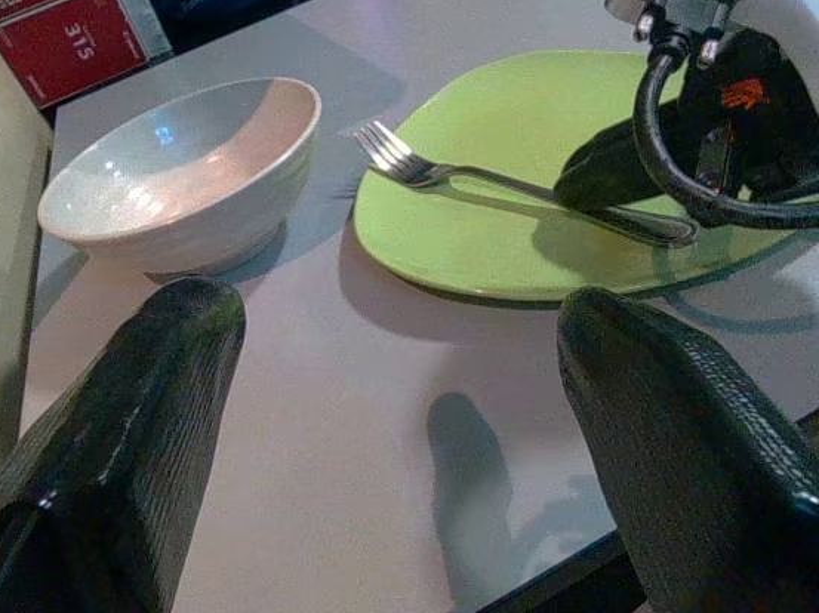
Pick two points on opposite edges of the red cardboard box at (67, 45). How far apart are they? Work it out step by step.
Real size ≈ 14.5 cm
Edges: (13, 69), (127, 20)
Apparent size = √((127 − 13)² + (69 − 20)²) = 124 px
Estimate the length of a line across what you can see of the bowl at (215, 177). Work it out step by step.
Real size ≈ 12.2 cm
Edges: (62, 239), (310, 140)
Apparent size = √((310 − 62)² + (239 − 140)²) = 267 px
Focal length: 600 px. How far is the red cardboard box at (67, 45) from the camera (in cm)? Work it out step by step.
Depth = focal length × real size / apparent size = 600 × 14.5 / 124 = 70.2 cm
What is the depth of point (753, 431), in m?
0.060
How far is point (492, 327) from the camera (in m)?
0.248
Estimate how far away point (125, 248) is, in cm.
26.7
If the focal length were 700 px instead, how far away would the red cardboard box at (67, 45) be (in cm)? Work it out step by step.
Depth = focal length × real size / apparent size = 700 × 14.5 / 124 = 81.9 cm
